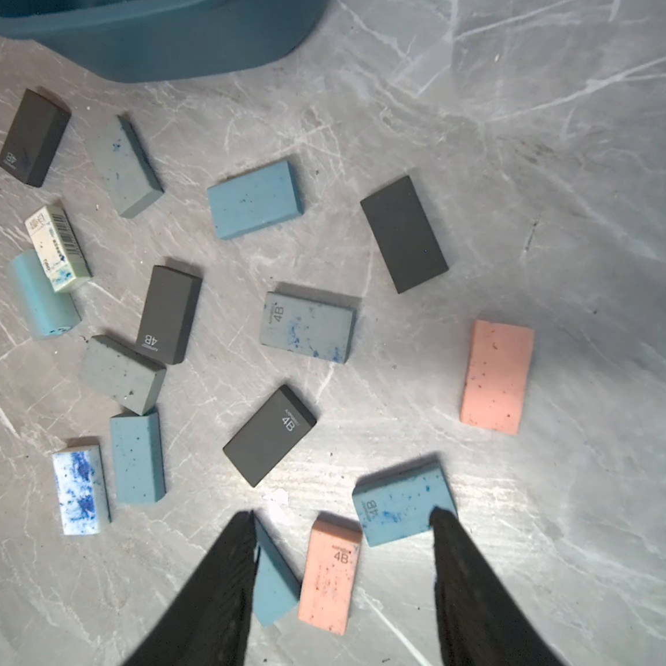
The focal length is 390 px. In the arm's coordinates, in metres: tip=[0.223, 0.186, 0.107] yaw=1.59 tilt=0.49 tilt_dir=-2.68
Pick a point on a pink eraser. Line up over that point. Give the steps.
Pink eraser: at (501, 344)
Spot straight below the gripper: (391, 418)
Gap right in the picture: about 0.049 m
Gap up in the picture: about 0.036 m
Picture right, in the arm's axes = (cos(yaw), sin(yaw)) = (cos(1.59), sin(1.59)) = (-0.019, 1.000)
Picture up, in the arm's axes = (-sin(yaw), cos(yaw)) = (-1.000, -0.019)
Move = gap right * picture right + gap up * picture up = 0.049 * (-0.019, 1.000) + 0.036 * (-1.000, -0.019) = (-0.037, 0.048) m
Goal = tip + move = (0.223, 0.186) + (-0.037, 0.048) = (0.186, 0.234) m
Length of the move = sqrt((-0.037)^2 + 0.048^2) = 0.061 m
Lined up before moving (within 0.02 m)? 0.061 >= 0.02, so no
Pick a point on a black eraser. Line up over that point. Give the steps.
Black eraser: at (41, 120)
Spot straight below the gripper: (391, 418)
Gap right in the picture: about -0.194 m
Gap up in the picture: about 0.145 m
Picture right, in the arm's axes = (cos(yaw), sin(yaw)) = (cos(1.59), sin(1.59)) = (-0.019, 1.000)
Picture up, in the arm's axes = (-sin(yaw), cos(yaw)) = (-1.000, -0.019)
Move = gap right * picture right + gap up * picture up = -0.194 * (-0.019, 1.000) + 0.145 * (-1.000, -0.019) = (-0.141, -0.197) m
Goal = tip + move = (0.223, 0.186) + (-0.141, -0.197) = (0.082, -0.011) m
Length of the move = sqrt((-0.141)^2 + (-0.197)^2) = 0.242 m
Lined up before moving (within 0.02 m)? 0.242 >= 0.02, so no
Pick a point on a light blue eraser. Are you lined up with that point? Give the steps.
Light blue eraser: at (253, 201)
Spot straight below the gripper: (391, 418)
Gap right in the picture: about -0.067 m
Gap up in the picture: about 0.098 m
Picture right, in the arm's axes = (cos(yaw), sin(yaw)) = (cos(1.59), sin(1.59)) = (-0.019, 1.000)
Picture up, in the arm's axes = (-sin(yaw), cos(yaw)) = (-1.000, -0.019)
Move = gap right * picture right + gap up * picture up = -0.067 * (-0.019, 1.000) + 0.098 * (-1.000, -0.019) = (-0.097, -0.069) m
Goal = tip + move = (0.223, 0.186) + (-0.097, -0.069) = (0.126, 0.117) m
Length of the move = sqrt((-0.097)^2 + (-0.069)^2) = 0.119 m
Lined up (within 0.02 m)? 0.119 >= 0.02, so no
